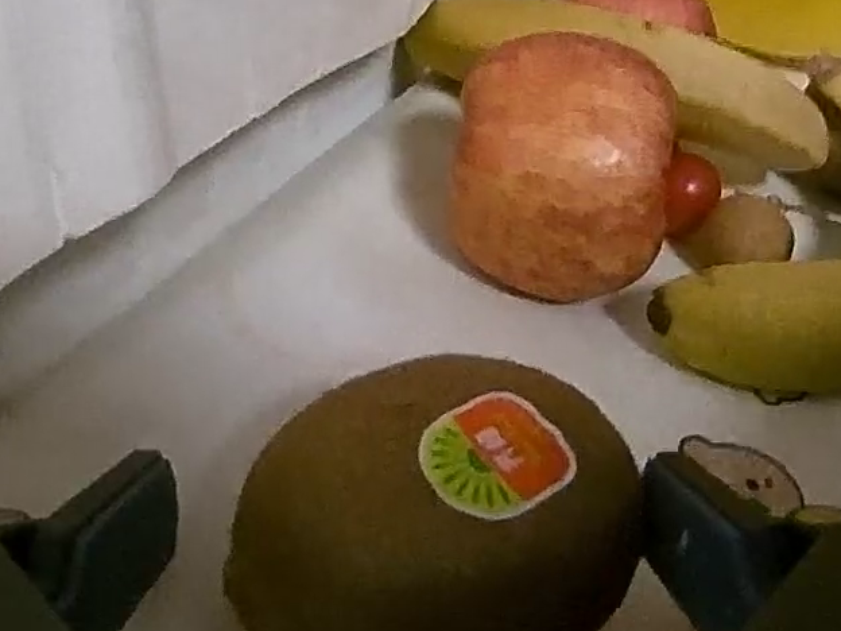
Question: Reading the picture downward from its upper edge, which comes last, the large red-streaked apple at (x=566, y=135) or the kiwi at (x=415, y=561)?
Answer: the kiwi

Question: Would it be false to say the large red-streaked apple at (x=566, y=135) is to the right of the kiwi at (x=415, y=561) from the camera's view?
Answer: no

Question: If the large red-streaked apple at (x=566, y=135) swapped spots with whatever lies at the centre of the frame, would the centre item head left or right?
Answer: right

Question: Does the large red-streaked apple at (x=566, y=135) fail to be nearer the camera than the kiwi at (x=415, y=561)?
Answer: yes

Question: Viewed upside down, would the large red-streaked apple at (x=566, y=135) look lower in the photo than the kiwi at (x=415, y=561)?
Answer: yes

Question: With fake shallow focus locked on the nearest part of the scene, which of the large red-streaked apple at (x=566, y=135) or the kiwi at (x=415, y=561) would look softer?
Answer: the large red-streaked apple

